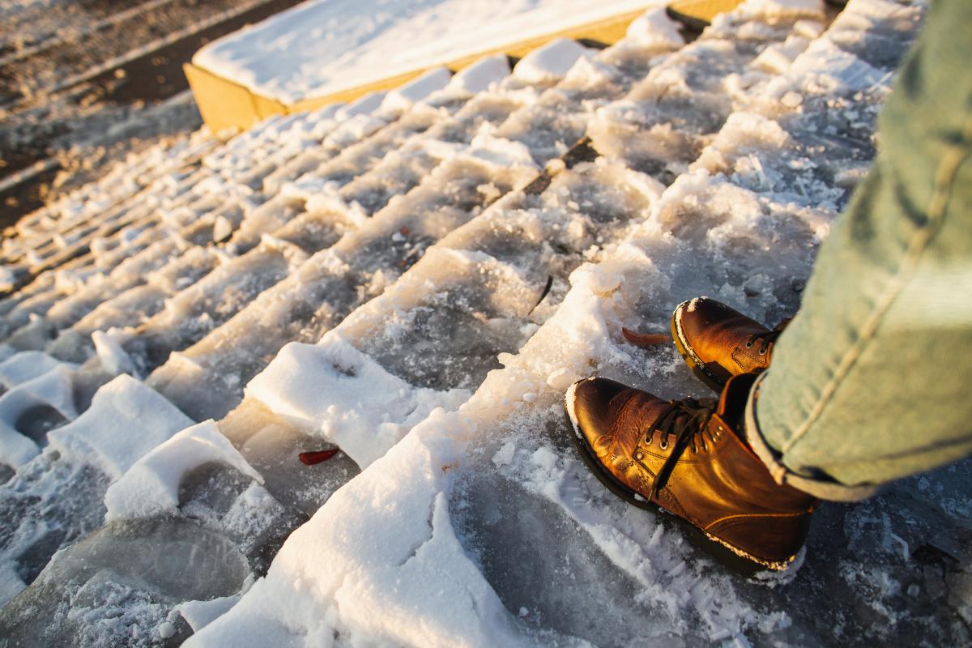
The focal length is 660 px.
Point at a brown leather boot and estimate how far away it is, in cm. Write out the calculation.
Location: (689, 466)
Edge pixels: (569, 390), (803, 537)
Apparent size = sqrt((803 - 569)**2 + (537 - 390)**2) = 276 px
Actual size ~ 26.8 cm
Depth = focal length * actual size / apparent size = 660 * 26.8 / 276 = 64.1 cm
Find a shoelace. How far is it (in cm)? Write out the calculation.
Location: (682, 430)
Edge pixels: (648, 497), (695, 399)
Apparent size = sqrt((695 - 648)**2 + (497 - 399)**2) = 109 px
Actual size ~ 10.8 cm
Depth = focal length * actual size / apparent size = 660 * 10.8 / 109 = 65.4 cm
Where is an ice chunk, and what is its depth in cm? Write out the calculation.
Location: (345, 395)
Edge pixels: (259, 374), (458, 405)
Apparent size = sqrt((458 - 259)**2 + (405 - 374)**2) = 201 px
Actual size ~ 25.1 cm
Depth = focal length * actual size / apparent size = 660 * 25.1 / 201 = 82.4 cm
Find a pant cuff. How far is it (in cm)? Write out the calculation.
Location: (788, 474)
Edge pixels: (745, 420), (857, 500)
Apparent size = sqrt((857 - 745)**2 + (500 - 420)**2) = 138 px
Actual size ~ 10.9 cm
Depth = focal length * actual size / apparent size = 660 * 10.9 / 138 = 52.1 cm
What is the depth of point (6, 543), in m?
0.837
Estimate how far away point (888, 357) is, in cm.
43.7
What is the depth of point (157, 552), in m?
0.731
